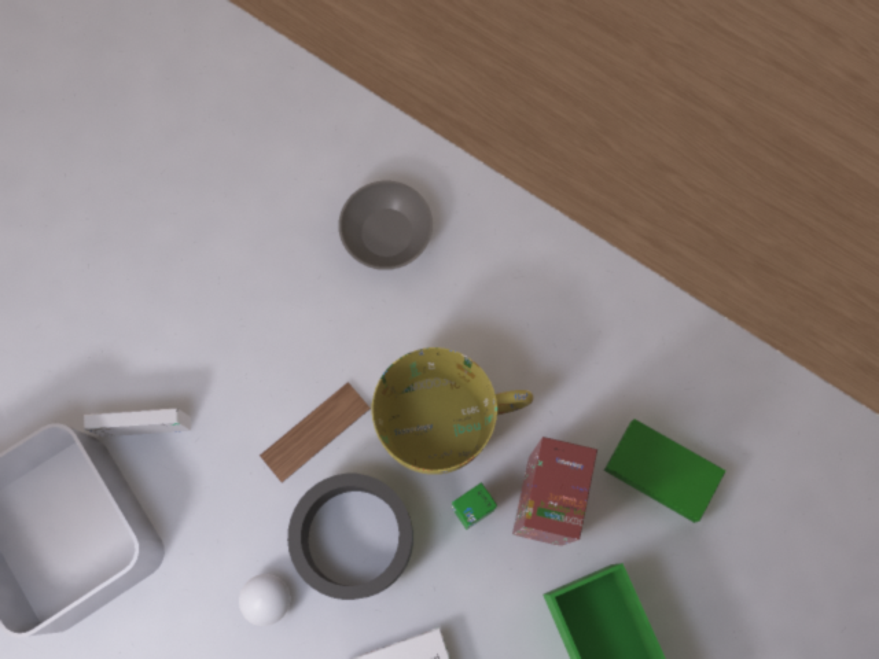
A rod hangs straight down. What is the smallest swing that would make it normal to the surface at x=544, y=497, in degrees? 0 degrees
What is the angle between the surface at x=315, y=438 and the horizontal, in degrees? 0 degrees
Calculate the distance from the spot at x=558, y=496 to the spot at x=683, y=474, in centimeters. 16 centimetres
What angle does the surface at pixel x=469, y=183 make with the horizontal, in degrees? 0 degrees
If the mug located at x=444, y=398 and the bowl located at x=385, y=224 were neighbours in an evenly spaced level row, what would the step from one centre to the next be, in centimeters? 17 centimetres
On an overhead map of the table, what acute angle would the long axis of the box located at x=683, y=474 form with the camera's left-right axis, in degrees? 31 degrees
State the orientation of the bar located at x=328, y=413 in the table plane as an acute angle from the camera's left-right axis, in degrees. 41 degrees
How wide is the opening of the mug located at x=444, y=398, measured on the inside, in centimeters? 9 centimetres
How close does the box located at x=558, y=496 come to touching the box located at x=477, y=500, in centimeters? 2 centimetres
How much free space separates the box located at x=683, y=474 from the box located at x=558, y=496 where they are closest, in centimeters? 2 centimetres
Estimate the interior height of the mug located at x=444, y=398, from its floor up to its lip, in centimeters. 8 centimetres
